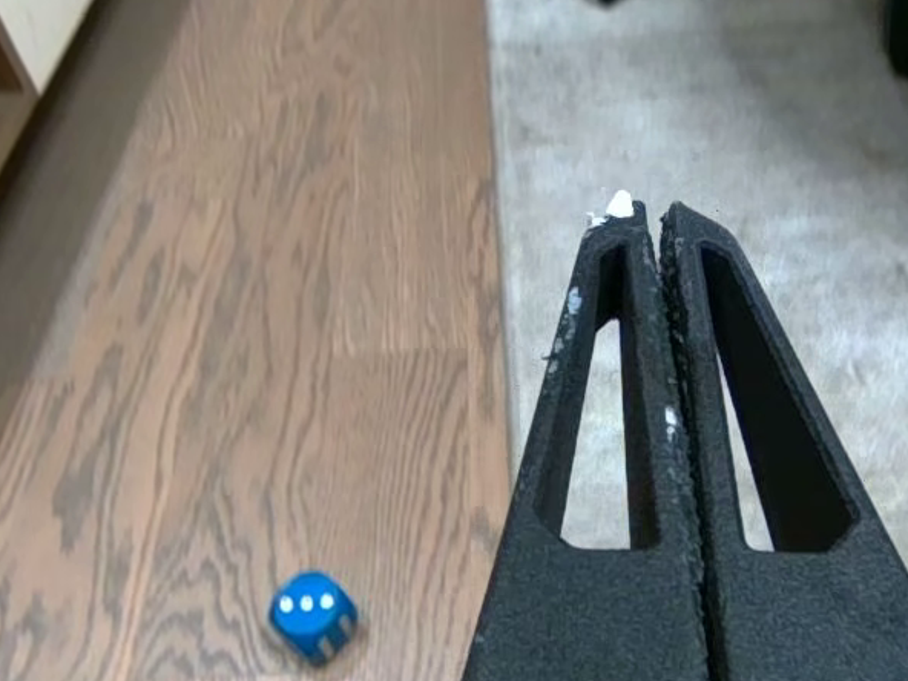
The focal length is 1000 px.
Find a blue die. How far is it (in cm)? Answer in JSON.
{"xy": [313, 615], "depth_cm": 71.1}
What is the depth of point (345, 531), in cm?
81.2
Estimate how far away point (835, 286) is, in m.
0.973
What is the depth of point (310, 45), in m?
1.262
